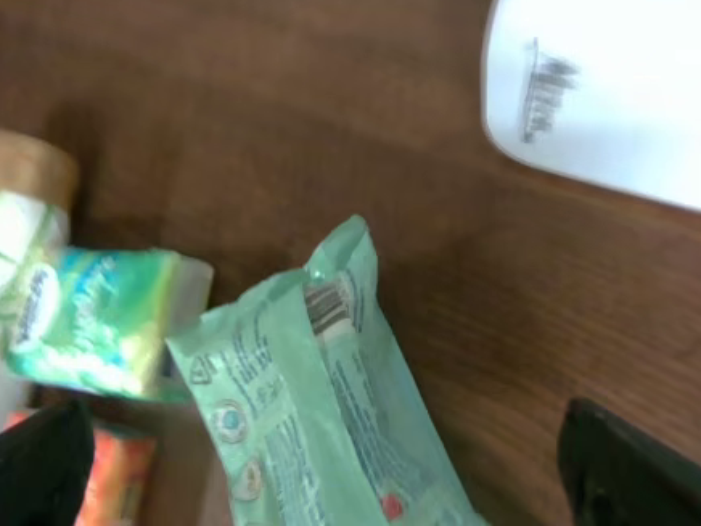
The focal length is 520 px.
Prompt: How far left/right must the TCP travel to sit in line with the white barcode scanner? Roughly is fine.
Response: Right by 0.08m.

Prompt: Is the white barcode scanner higher or lower than the gripper's aim point in the wrist camera, and by what distance? Roughly is fine.
Response: Up by 0.06m.

Prompt: What distance along the pointing axis separates the jaws from the white barcode scanner? Roughly is fine.
Response: Roughly 0.06m.

